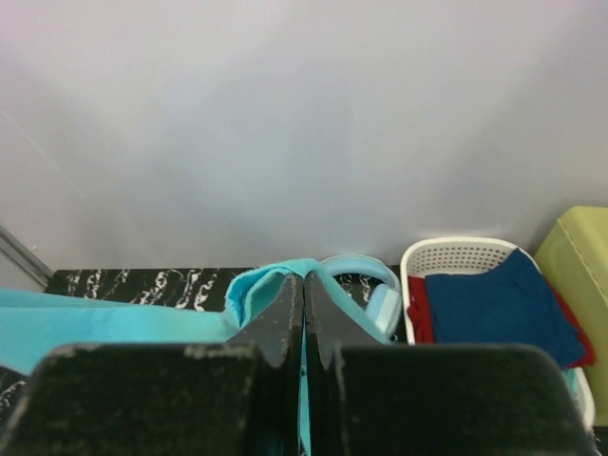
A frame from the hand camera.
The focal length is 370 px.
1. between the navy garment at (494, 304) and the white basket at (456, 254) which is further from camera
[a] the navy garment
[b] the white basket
b
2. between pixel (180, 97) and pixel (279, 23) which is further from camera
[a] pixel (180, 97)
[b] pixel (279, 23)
a
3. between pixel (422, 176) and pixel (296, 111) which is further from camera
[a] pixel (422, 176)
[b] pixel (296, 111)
a
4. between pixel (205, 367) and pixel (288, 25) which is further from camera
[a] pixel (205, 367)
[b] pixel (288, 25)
b
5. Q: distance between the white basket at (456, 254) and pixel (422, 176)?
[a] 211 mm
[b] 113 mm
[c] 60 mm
a
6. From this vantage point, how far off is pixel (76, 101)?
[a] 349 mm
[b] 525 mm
b
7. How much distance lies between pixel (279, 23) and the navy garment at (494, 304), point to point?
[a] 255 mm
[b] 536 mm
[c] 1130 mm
b
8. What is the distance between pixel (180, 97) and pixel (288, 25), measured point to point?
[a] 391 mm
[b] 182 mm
b
